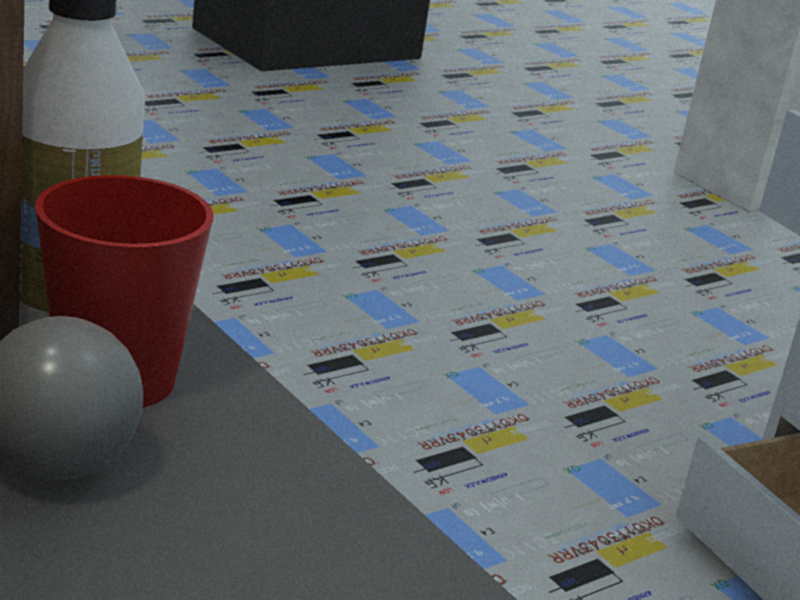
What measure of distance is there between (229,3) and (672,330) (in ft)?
4.997

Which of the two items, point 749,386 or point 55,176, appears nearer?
point 55,176

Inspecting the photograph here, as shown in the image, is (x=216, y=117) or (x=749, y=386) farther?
(x=216, y=117)

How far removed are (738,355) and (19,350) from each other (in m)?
1.871

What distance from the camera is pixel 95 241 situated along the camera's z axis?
1.874ft

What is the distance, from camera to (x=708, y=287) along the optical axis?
2495 millimetres

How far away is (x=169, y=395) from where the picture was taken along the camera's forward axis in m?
0.638

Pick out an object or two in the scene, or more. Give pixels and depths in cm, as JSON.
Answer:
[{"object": "cup", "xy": [124, 274], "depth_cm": 57.9}]

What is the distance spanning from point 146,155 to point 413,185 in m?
0.528

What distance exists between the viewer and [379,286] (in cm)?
230.9

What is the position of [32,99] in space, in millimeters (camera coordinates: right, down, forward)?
(-166, -90, 619)

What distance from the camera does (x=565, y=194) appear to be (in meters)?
2.810

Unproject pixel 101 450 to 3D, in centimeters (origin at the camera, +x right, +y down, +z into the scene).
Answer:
(-11.8, 6.0, 54.3)

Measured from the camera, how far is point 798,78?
2757 millimetres

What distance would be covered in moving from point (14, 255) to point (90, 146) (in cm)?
6.3

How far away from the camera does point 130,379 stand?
21.69 inches

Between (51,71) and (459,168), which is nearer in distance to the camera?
(51,71)

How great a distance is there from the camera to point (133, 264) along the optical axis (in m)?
0.577
